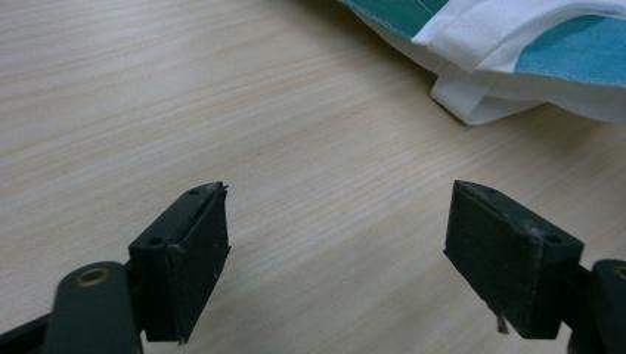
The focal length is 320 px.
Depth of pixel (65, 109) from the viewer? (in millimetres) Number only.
137
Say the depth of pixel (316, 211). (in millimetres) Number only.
132
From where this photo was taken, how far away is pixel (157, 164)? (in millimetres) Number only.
131
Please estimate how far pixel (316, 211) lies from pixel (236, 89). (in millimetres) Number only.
74
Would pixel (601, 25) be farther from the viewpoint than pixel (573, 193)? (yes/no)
No.
